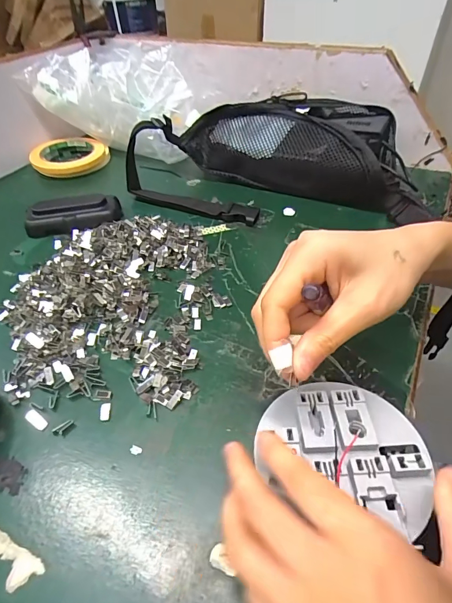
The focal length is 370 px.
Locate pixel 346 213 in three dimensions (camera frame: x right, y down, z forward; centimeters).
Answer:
(14.6, -10.7, 44.7)

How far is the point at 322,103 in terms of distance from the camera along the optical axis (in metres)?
0.456

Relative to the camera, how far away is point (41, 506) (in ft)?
0.722

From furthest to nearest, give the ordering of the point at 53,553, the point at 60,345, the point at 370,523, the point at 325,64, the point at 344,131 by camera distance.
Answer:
the point at 325,64 > the point at 344,131 > the point at 60,345 > the point at 53,553 > the point at 370,523

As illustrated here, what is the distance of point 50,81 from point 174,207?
0.275 m

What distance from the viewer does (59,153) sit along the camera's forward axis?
0.589 m

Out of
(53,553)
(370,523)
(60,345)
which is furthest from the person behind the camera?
(60,345)

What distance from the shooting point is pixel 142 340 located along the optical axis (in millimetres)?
302

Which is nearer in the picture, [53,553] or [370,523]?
[370,523]

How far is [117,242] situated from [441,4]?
255.0cm

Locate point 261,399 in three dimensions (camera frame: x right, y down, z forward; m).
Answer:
(0.026, 0.071, 0.266)

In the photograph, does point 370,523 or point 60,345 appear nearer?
point 370,523

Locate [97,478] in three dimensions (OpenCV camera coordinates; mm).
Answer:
(-81, 112, 232)

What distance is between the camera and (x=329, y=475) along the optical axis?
208 mm

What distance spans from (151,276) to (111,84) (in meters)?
0.316

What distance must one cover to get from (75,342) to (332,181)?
32.8 centimetres

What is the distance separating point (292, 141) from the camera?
43.8cm

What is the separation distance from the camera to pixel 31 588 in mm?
191

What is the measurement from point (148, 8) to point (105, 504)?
180.0 cm

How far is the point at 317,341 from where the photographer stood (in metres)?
0.205

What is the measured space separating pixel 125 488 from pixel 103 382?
0.081 m

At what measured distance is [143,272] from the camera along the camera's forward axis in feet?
1.210

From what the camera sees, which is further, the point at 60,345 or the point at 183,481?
the point at 60,345
